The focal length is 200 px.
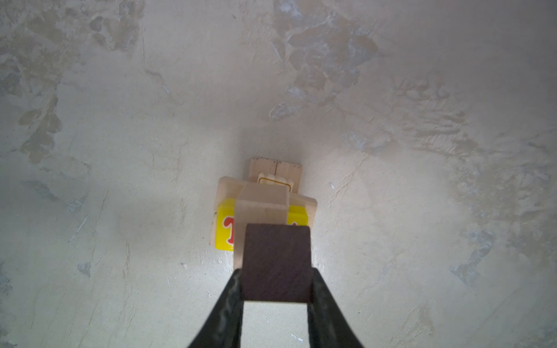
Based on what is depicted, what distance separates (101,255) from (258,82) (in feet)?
0.818

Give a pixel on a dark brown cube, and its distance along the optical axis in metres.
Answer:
(276, 262), 0.085 metres

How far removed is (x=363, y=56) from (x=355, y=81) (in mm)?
22

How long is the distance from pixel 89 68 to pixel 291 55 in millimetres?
204

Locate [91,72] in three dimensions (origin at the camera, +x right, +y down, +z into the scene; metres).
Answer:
(-0.186, -0.094, 0.198)

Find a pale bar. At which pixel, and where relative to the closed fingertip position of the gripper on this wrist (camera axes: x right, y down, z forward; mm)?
(261,204), offset (-7, -33, 13)

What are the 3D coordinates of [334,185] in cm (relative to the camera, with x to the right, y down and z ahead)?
(6.0, 1.4, 19.9)

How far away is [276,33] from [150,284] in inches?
11.19

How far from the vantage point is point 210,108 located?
19.6 centimetres

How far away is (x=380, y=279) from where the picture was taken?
0.685 feet

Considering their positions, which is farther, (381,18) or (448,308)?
(448,308)

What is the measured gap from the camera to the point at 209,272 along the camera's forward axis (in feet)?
0.714

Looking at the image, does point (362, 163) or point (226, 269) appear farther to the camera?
point (226, 269)

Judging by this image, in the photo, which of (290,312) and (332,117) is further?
(290,312)

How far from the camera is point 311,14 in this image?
0.182 meters

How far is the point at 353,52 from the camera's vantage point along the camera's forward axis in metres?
0.184

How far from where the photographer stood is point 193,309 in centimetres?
22.4

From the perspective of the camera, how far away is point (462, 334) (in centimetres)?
21.2

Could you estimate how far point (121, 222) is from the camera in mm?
216
